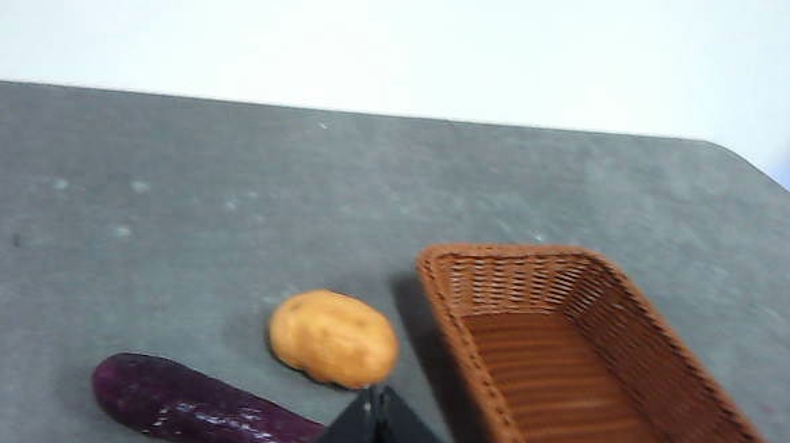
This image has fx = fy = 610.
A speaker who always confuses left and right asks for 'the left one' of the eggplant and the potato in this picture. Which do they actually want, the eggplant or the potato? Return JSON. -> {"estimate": "the potato"}
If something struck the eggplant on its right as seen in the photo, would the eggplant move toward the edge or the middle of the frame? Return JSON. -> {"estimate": "the edge"}
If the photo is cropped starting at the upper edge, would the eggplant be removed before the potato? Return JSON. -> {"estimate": "no"}
